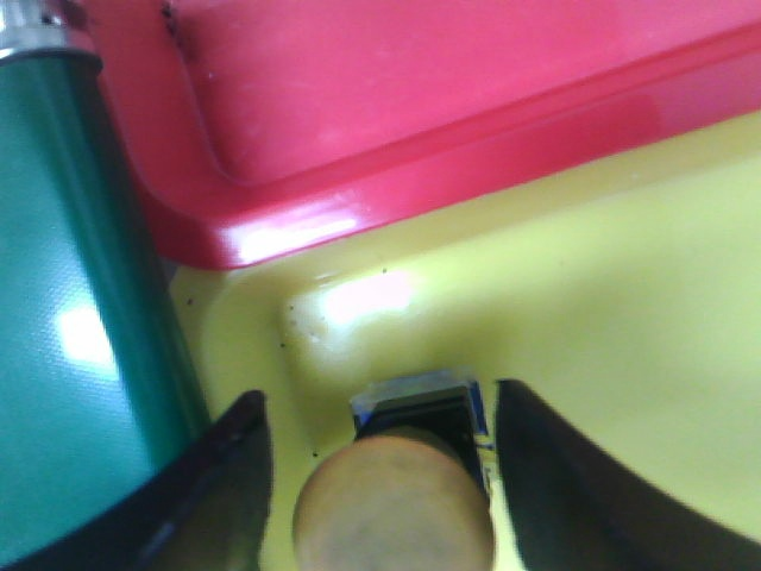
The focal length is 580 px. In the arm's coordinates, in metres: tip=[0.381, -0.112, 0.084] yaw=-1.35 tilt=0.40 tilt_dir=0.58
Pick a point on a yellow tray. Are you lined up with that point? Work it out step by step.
Yellow tray: at (617, 309)
Spot straight below the gripper: (387, 431)
Error right in the image ≈ 0.062 m
Error up in the image ≈ 0.019 m
Image right, in the arm's axes = (cos(yaw), sin(yaw)) = (cos(-1.35), sin(-1.35)) = (0.219, -0.976)
Image up, in the arm's axes = (-sin(yaw), cos(yaw)) = (0.976, 0.219)
Move = error right × image right + error up × image up = 0.062 × (0.219, -0.976) + 0.019 × (0.976, 0.219) = (0.032, -0.056) m
Goal = tip + move = (0.381, -0.112) + (0.032, -0.056) = (0.413, -0.168) m
Length of the move = √(0.032² + (-0.056)²) = 0.064 m
Lined up (within 0.02 m)? 0.064 ≥ 0.02, so no
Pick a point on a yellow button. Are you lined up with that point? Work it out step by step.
Yellow button: at (400, 510)
Spot straight below the gripper: (387, 431)
Error right in the image ≈ 0.003 m
Error up in the image ≈ -0.013 m
Image right, in the arm's axes = (cos(yaw), sin(yaw)) = (cos(-1.35), sin(-1.35)) = (0.219, -0.976)
Image up, in the arm's axes = (-sin(yaw), cos(yaw)) = (0.976, 0.219)
Move = error right × image right + error up × image up = 0.003 × (0.219, -0.976) + (-0.013) × (0.976, 0.219) = (-0.012, -0.006) m
Goal = tip + move = (0.381, -0.112) + (-0.012, -0.006) = (0.369, -0.118) m
Length of the move = √((-0.012)² + (-0.006)²) = 0.013 m
Lined up (within 0.02 m)? 0.013 < 0.02, so yes
